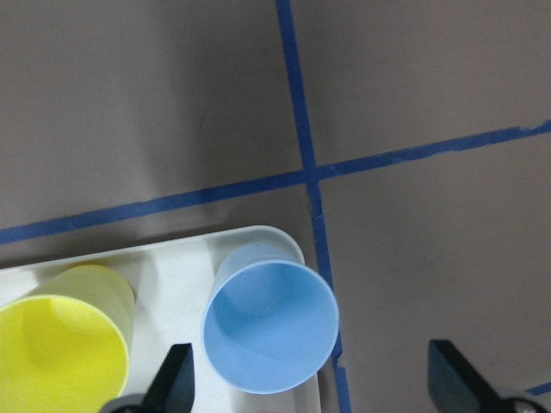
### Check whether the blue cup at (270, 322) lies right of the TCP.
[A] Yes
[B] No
[B] No

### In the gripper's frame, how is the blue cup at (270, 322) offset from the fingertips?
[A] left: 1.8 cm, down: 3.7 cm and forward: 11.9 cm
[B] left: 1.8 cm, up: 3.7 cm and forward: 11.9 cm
[A] left: 1.8 cm, down: 3.7 cm and forward: 11.9 cm

